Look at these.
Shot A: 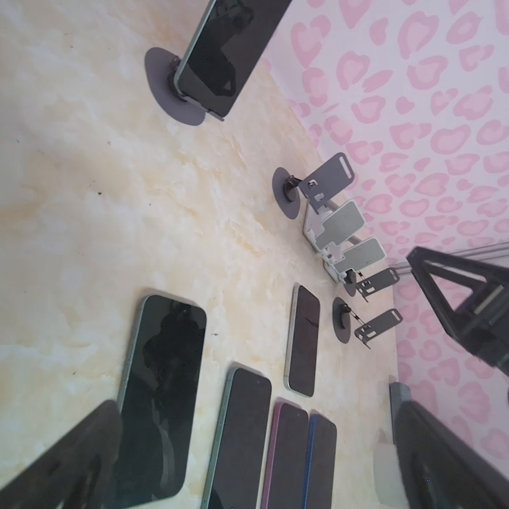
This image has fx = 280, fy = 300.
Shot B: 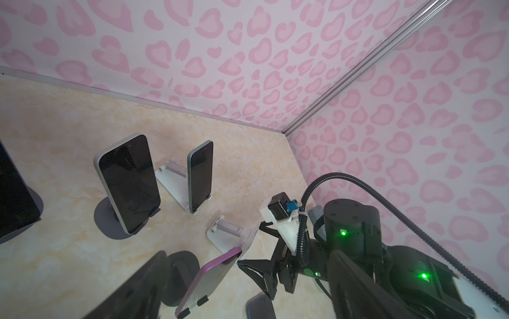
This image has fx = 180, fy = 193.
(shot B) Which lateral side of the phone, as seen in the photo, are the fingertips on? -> Right.
